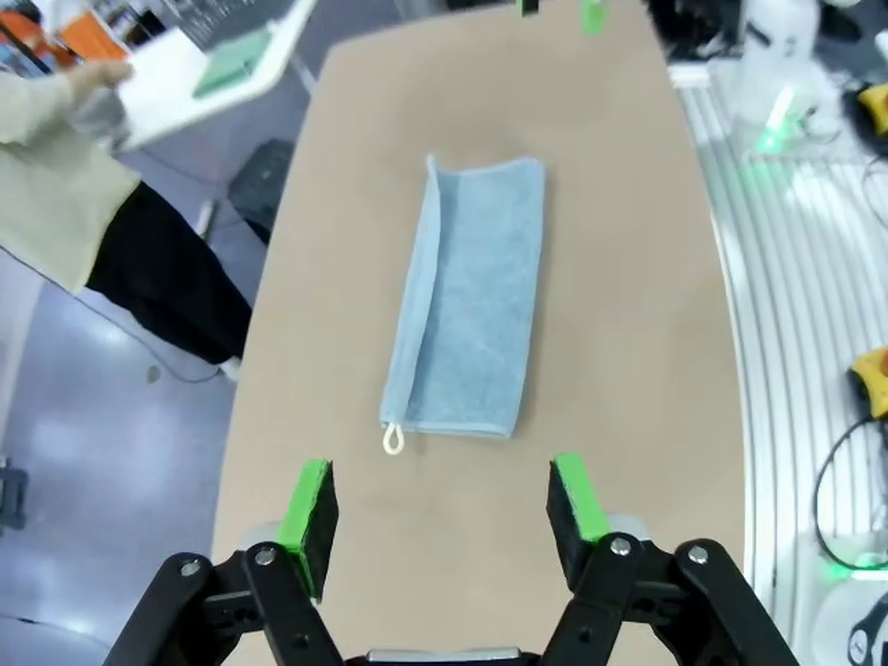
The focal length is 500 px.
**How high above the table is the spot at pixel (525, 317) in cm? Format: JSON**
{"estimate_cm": 0.0}

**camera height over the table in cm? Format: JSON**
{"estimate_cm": 49.5}

